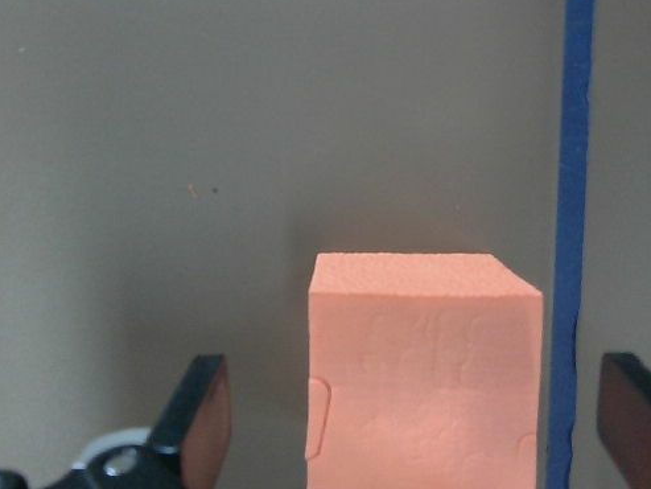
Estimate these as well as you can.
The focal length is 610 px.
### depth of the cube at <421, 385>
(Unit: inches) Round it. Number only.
5

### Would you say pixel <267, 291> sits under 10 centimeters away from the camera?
no

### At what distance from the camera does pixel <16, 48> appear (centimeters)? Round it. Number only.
19

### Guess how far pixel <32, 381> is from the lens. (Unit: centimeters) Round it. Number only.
21

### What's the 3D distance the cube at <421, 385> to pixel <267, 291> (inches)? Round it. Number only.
3

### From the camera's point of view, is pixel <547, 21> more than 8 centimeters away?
yes

